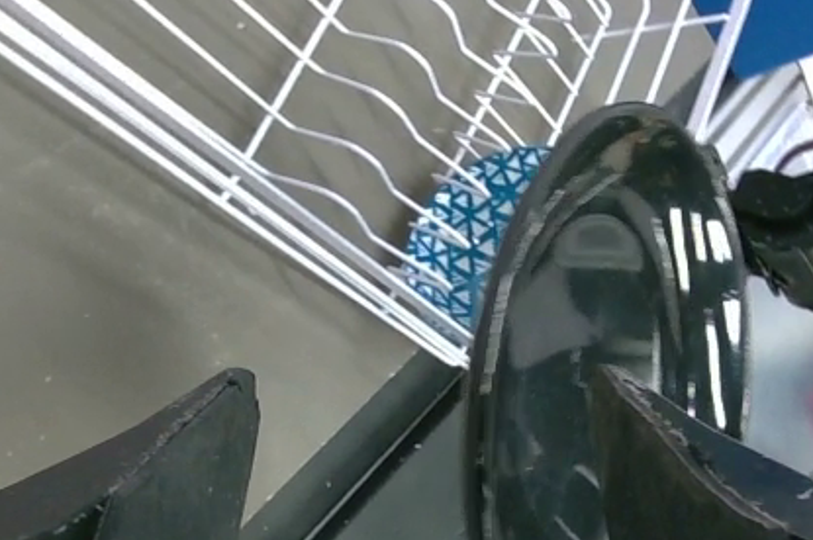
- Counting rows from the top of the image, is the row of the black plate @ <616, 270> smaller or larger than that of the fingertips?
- smaller
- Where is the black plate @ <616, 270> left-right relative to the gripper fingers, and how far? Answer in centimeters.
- 5.2 cm right
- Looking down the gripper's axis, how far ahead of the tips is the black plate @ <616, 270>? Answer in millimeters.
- ~55 mm
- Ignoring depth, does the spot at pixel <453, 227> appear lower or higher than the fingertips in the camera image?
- higher
